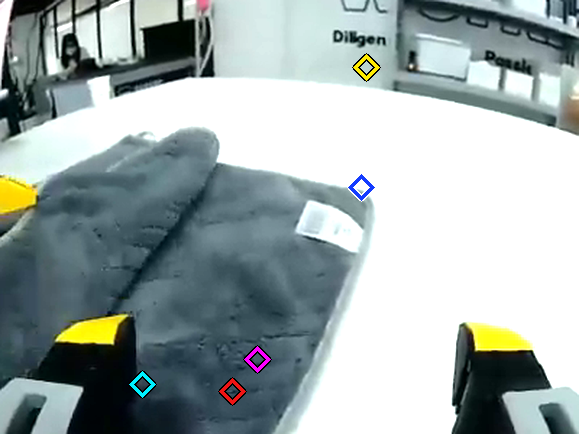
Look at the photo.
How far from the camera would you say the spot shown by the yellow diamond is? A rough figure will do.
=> Depth: 2287 mm.
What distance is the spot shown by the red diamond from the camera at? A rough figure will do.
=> Roughly 130 mm from the viewpoint.
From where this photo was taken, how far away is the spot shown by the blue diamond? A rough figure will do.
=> I'd say 313 mm.
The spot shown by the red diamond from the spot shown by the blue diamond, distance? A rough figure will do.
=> ~239 mm
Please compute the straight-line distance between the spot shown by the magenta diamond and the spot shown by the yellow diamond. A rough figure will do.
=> Straight line: 2600 mm.
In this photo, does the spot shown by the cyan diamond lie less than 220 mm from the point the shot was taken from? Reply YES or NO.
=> YES.
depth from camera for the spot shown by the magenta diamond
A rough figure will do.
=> Roughly 146 mm from the viewpoint.
